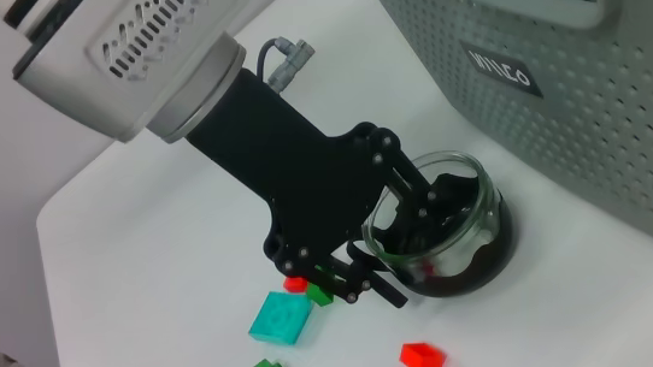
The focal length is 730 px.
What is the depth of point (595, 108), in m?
0.284
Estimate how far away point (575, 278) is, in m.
0.359
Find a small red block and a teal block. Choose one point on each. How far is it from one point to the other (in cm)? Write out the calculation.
Small red block: pixel (422, 359), depth ≈ 36.2 cm
Teal block: pixel (281, 320), depth ≈ 44.3 cm
Gap in the image plane ≈ 8.0 cm
Depth gap = 44.3 − 36.2 = 8.1 cm
Straight-line distance = √(gap in the image plane² + depth gap²) = √(8.0² + 8.1²) = 11.4 cm
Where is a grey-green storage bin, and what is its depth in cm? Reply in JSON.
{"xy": [618, 94], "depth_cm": 26.1}
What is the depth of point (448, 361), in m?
0.369
